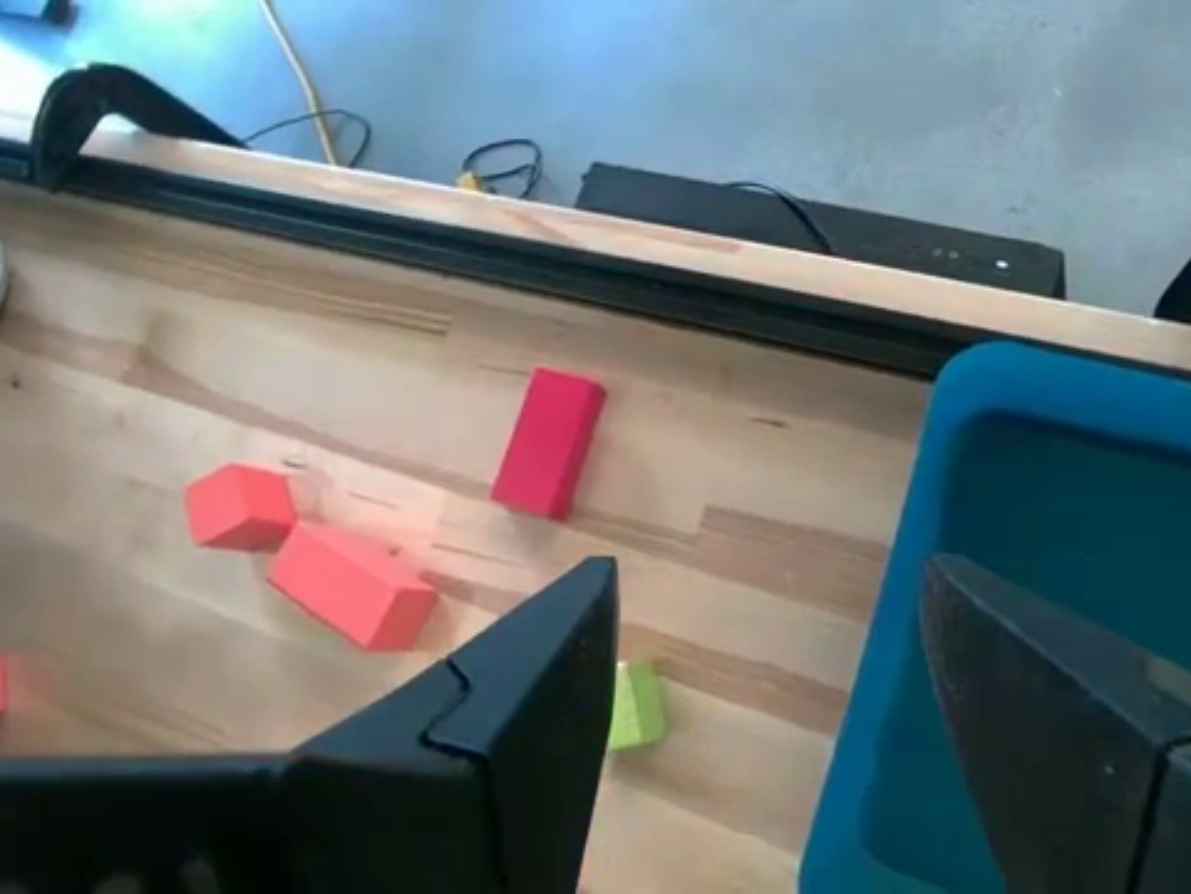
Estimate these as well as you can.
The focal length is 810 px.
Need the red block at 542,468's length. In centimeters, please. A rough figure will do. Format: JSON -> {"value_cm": 6}
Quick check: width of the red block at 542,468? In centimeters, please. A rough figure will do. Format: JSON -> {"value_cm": 3}
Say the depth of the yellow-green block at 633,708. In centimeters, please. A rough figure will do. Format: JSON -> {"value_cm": 29}
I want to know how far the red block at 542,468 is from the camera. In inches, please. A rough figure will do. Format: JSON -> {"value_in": 13}
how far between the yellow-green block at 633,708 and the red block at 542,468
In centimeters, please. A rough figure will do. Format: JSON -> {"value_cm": 11}
